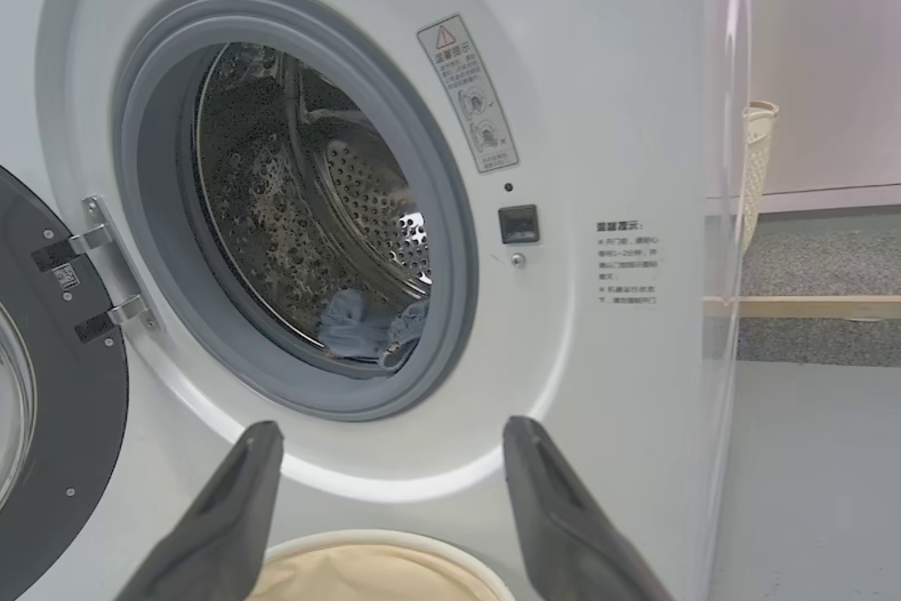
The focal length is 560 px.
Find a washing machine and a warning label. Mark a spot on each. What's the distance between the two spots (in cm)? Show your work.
Washing machine: at (342, 213), depth: about 71.0 cm
Warning label: at (448, 45), depth: about 30.1 cm
Offset in the image plane: about 9.2 cm
Depth offset = 71.0 - 30.1 = 40.9 cm
Straight-line distance = sqrt(offset in the image plane^2 + depth offset^2) = sqrt(9.2^2 + 40.9^2) = 41.9 cm
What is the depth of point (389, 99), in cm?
33.2
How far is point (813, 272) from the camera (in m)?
0.906
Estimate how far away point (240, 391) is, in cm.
58.9
